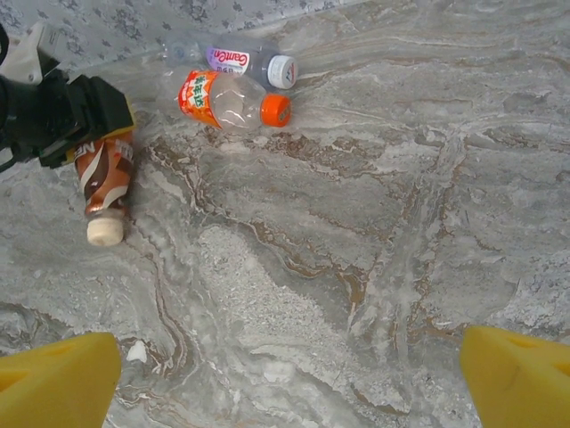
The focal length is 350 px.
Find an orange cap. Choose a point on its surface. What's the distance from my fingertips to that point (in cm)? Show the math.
Where the fingertips would meet: pixel (290, 346), depth ≈ 9.3 cm
Orange cap: pixel (276, 106), depth ≈ 33.1 cm
Ahead = object depth - fingertip depth = 33.1 - 9.3 = 23.8 cm
Right of the fingertips ≈ -1.0 cm
Down from the fingertips ≈ -13.8 cm
Distance = sqrt(ahead^2 + right^2 + down^2) = sqrt(23.8^2 + (-1.0)^2 + (-13.8)^2) = 27.5 cm
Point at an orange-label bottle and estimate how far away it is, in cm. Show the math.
Location: (194, 102)
Edges: (198, 70), (199, 119)
Size in pixels = sqrt((199 - 198)^2 + (119 - 70)^2) = 49 px
Real size ≈ 5.0 cm
Distance = focal length * real size / size in pixels = 350 * 5.0 / 49 = 35.7 cm
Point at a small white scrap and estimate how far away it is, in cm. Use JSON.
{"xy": [137, 352], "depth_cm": 30.5}
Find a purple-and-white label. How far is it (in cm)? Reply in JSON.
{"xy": [223, 60], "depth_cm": 37.0}
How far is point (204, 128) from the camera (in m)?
0.406
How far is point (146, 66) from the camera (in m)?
0.507
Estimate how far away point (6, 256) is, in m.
0.418
